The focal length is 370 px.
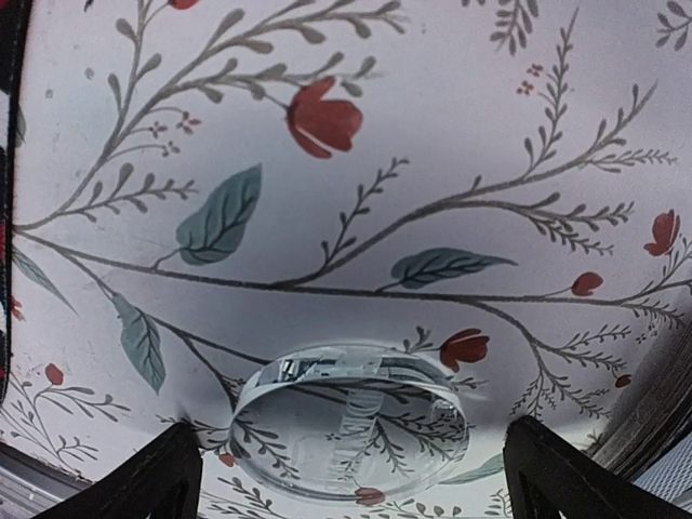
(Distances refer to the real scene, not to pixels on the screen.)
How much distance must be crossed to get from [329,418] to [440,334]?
3.4 centimetres

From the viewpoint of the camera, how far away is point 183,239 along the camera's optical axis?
0.07 m

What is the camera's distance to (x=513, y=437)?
0.09 meters

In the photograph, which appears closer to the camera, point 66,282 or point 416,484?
point 66,282

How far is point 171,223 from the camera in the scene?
6.4cm

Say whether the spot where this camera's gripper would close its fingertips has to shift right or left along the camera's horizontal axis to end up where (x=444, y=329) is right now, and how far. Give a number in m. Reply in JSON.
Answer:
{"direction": "right", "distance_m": 0.019}

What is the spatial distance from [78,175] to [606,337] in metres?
0.13

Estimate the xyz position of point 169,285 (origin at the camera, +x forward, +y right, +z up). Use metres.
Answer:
(0.070, -0.037, -0.006)

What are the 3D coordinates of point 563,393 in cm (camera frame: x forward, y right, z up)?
(8.6, 6.1, -3.8)

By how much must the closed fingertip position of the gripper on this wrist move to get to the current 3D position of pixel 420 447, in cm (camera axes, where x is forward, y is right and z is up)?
(-0.4, 1.8, 0.1)

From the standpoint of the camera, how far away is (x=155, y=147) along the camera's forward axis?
0.187 ft

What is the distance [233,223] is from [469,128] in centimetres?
4.4

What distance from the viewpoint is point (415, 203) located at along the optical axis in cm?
6.3

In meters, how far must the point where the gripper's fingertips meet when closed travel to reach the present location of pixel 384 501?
0.03

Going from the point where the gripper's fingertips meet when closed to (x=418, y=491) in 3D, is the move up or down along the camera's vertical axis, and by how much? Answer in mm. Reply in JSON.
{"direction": "down", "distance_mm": 20}

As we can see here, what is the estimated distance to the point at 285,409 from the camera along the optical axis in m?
0.08

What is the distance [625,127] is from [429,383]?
0.224ft

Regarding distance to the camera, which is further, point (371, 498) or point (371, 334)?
point (371, 498)

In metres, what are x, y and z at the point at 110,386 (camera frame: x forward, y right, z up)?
(0.085, -0.067, -0.037)

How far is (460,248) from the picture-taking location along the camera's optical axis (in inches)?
2.61

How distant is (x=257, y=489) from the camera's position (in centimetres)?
10.8

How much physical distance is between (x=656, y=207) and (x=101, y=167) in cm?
11.6

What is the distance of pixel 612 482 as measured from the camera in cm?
5.2

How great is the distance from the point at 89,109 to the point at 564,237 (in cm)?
9.5

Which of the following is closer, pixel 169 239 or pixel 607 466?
pixel 169 239
